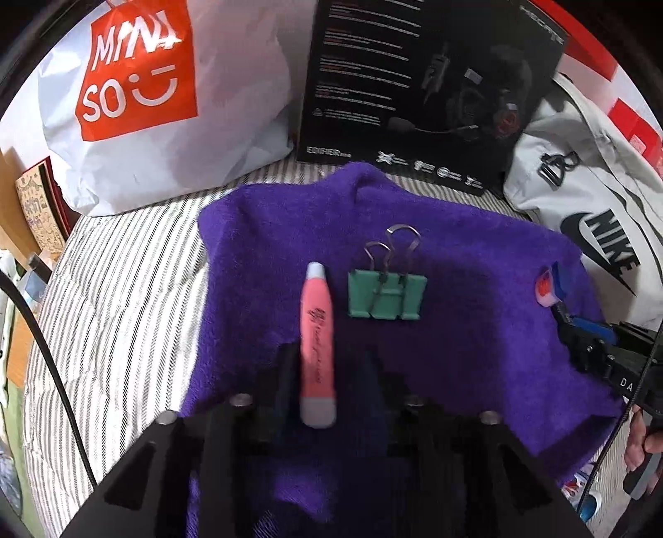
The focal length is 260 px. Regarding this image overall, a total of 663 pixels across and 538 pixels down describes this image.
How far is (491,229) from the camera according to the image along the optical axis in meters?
0.169

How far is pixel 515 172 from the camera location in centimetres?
20.9

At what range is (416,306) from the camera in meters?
0.141

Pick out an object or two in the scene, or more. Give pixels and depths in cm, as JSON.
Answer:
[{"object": "pink pen", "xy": [317, 344], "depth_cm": 12.1}, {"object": "green clip", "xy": [387, 294], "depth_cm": 13.6}, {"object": "purple towel", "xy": [476, 256], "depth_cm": 17.8}]

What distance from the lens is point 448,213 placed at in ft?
0.523

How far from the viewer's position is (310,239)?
0.148 meters

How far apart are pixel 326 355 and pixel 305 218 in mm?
78

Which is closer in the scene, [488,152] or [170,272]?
[170,272]

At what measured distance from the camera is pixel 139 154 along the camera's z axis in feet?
0.365

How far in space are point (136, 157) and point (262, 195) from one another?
92 mm

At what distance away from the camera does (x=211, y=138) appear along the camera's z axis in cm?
13.1

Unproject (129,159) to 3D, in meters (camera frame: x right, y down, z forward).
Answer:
(-0.129, -0.083, 0.111)

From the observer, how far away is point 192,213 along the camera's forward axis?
0.172m

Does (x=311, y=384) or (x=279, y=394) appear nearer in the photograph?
(x=279, y=394)

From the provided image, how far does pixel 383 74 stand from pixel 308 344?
19.5 cm

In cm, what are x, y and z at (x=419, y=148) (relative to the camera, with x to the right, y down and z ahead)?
(8.3, -12.7, 19.7)

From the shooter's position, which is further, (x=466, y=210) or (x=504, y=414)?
(x=466, y=210)

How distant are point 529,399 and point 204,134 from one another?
0.933 ft
